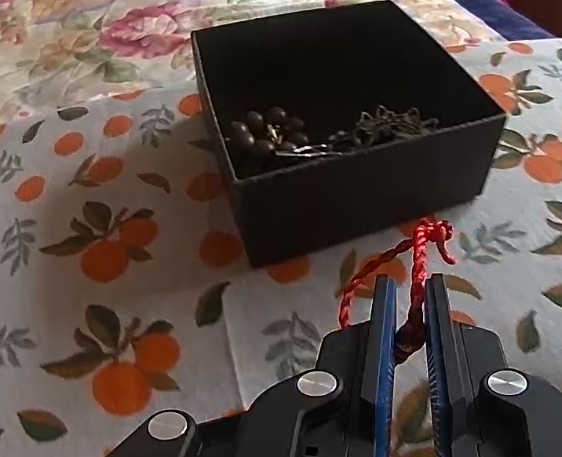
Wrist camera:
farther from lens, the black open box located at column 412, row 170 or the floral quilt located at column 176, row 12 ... The floral quilt.
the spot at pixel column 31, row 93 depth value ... 33.2 inches.
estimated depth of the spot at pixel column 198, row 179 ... 10.3 inches.
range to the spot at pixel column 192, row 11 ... 40.4 inches.
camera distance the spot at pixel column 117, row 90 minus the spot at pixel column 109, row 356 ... 24.4 inches.
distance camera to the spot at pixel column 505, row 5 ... 39.6 inches.
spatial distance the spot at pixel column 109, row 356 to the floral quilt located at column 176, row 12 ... 39.4 inches.
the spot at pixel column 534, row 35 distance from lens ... 35.1 inches.
